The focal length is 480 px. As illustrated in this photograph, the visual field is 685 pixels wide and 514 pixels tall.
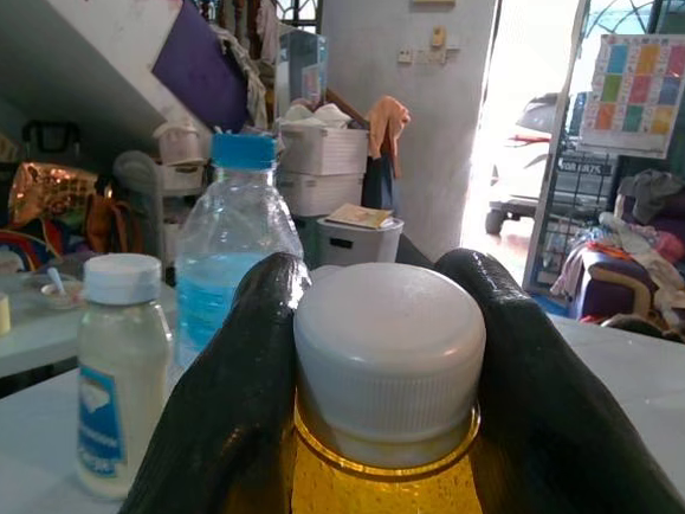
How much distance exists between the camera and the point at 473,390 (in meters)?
0.068

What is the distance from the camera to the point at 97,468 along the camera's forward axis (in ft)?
0.891

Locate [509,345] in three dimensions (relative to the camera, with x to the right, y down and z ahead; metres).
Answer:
(0.023, 0.012, 0.067)

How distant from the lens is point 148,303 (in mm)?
261

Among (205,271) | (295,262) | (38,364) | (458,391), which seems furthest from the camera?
(38,364)

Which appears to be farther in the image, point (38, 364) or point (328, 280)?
point (38, 364)

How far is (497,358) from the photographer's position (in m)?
0.067

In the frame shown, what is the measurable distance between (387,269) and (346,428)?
27mm

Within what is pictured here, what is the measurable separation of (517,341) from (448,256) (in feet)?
0.090

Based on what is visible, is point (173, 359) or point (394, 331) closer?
point (394, 331)

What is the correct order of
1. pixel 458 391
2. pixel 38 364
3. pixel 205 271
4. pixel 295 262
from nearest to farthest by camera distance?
pixel 458 391 → pixel 295 262 → pixel 205 271 → pixel 38 364

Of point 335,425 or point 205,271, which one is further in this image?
point 205,271

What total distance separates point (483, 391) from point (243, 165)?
190 millimetres

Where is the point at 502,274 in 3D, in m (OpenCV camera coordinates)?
(0.027, 0.003, 0.083)

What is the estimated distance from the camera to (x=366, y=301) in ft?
0.236

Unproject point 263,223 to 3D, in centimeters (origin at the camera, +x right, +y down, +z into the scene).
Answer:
(-3.9, -1.7, 23.5)

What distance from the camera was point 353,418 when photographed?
6.4 cm

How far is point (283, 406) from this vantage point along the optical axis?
2.35 inches

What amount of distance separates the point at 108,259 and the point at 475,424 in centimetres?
24.6

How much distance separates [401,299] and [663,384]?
55.6 centimetres

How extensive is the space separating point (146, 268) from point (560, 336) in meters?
0.236

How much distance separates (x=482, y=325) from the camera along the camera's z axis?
0.228 feet

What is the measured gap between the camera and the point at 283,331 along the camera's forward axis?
69 millimetres
